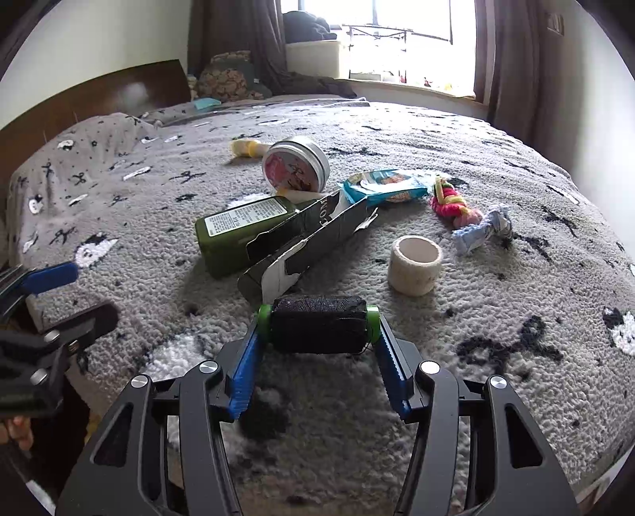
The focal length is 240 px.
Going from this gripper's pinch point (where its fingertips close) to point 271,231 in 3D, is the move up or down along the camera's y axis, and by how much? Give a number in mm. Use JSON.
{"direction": "up", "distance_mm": 57}

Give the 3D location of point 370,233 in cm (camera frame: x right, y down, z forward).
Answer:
(4.5, -2.3, 20.0)

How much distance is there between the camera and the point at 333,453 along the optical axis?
0.276 ft

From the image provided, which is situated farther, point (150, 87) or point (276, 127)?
point (150, 87)

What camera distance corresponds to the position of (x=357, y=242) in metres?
0.19

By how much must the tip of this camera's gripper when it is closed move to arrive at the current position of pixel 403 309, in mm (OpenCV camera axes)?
(51, -8, 9)

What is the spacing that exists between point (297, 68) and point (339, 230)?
1.75 meters

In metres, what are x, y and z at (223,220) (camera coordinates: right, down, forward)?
(-0.070, -0.030, 0.173)

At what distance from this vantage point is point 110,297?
0.15 metres

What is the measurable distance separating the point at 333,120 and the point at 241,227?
535 millimetres

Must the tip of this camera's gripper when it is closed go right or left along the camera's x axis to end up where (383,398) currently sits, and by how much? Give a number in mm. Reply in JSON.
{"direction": "right", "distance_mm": 31}

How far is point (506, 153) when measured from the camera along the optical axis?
0.42 m

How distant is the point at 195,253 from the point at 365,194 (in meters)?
0.16

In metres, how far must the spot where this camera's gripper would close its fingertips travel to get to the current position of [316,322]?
0.03

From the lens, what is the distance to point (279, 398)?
10.3 centimetres

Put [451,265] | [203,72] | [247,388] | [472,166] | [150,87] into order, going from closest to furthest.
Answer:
[247,388] < [451,265] < [472,166] < [150,87] < [203,72]

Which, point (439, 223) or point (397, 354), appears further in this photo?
point (439, 223)

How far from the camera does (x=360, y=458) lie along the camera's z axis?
0.267 feet

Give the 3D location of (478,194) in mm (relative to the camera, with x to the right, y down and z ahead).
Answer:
(210, -87, 258)

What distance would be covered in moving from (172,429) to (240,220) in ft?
0.48

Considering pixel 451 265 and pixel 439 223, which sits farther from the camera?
pixel 439 223

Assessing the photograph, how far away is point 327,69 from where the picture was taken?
4.260ft

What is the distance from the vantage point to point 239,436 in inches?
3.58

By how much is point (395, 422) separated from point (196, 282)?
15.7cm

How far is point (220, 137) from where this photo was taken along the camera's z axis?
539mm

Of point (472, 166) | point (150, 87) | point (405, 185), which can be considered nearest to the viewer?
point (405, 185)

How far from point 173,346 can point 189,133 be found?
2.631 feet
